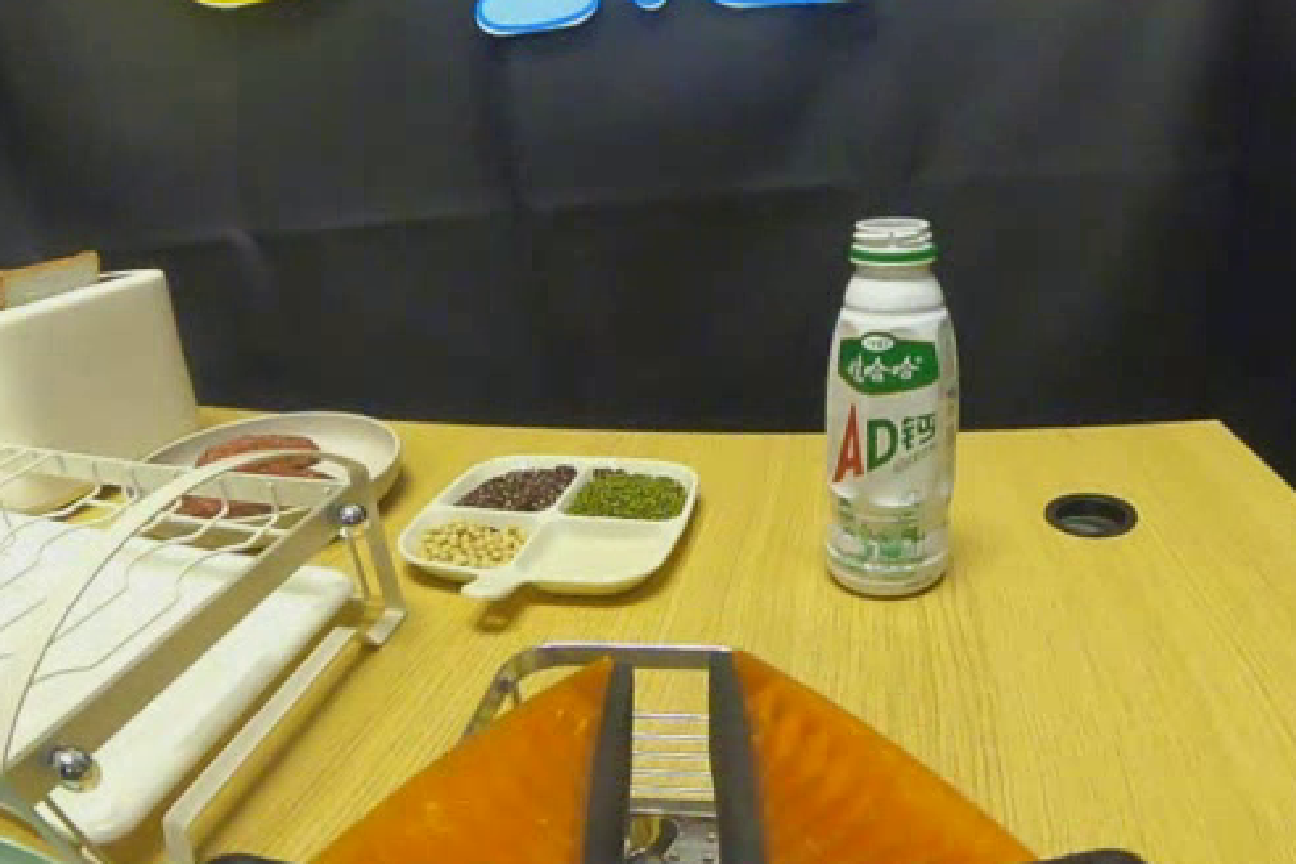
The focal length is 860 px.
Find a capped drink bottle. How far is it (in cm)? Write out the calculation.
Pixel: (891, 409)
Edge pixels: (828, 406), (957, 406)
Size in pixels = 957 - 828 = 129 px
Actual size: about 5.8 cm
Depth = focal length * actual size / size in pixels = 860 * 5.8 / 129 = 38.7 cm
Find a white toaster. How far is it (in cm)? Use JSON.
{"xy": [59, 367], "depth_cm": 49.3}
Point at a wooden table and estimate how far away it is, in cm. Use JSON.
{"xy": [1239, 715], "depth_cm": 25.3}
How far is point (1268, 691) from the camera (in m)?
0.26
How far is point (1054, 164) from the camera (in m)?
0.66
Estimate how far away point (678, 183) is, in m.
0.71
